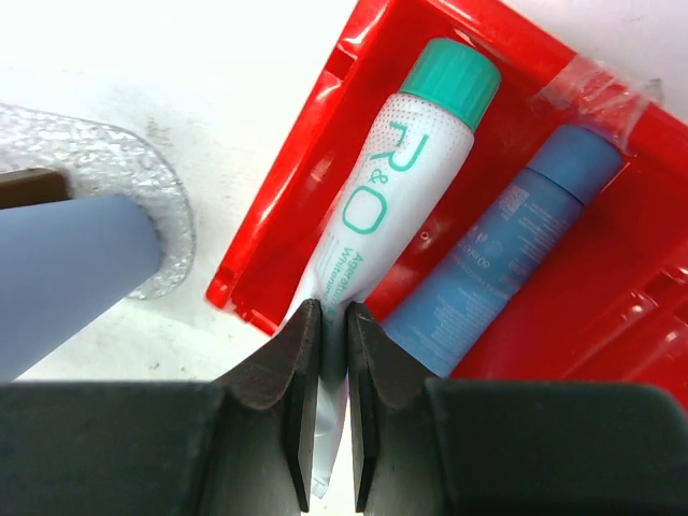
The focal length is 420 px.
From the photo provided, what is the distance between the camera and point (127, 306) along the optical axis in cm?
30.8

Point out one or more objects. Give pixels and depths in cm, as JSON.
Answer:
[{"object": "red bin", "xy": [302, 173], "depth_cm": 14.3}, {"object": "white toothpaste", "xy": [387, 205], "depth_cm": 12.7}]

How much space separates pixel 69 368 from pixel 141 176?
8.26 inches

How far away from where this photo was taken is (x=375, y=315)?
0.771 feet

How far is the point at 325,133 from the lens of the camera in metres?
0.137

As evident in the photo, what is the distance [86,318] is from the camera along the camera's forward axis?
22.4 cm

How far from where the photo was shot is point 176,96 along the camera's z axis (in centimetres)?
23.3

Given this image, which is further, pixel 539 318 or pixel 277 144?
pixel 277 144

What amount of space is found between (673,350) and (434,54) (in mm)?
110

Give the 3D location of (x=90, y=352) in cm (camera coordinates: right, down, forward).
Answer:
(-20.5, 7.8, 34.2)

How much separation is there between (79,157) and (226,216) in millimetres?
110

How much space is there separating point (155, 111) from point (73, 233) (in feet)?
0.270

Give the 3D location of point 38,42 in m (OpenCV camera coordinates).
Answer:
(-0.182, -0.128, 0.250)

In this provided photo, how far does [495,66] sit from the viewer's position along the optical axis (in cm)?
12.1

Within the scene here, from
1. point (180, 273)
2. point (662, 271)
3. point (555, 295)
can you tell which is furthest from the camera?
point (180, 273)

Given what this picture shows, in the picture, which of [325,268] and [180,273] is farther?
[180,273]

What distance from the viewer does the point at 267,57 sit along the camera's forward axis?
8.23 inches

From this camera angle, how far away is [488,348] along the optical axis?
0.568 ft
